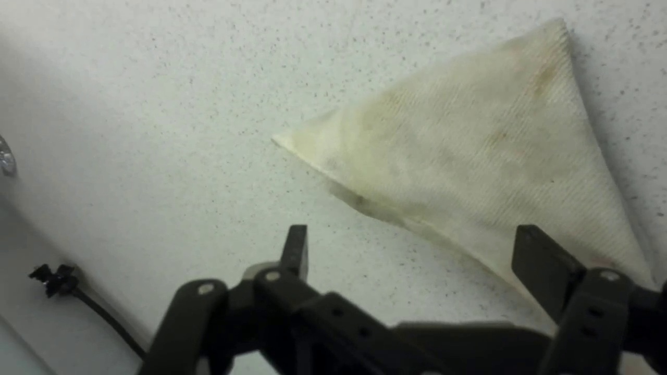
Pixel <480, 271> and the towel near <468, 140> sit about 95 mm from each other.
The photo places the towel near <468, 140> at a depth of 196 mm.
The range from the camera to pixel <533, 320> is 242 mm.
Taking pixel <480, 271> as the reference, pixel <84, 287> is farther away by 370 mm.
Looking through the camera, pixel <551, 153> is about 179 mm away.
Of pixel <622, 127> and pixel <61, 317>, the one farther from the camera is pixel <61, 317>.
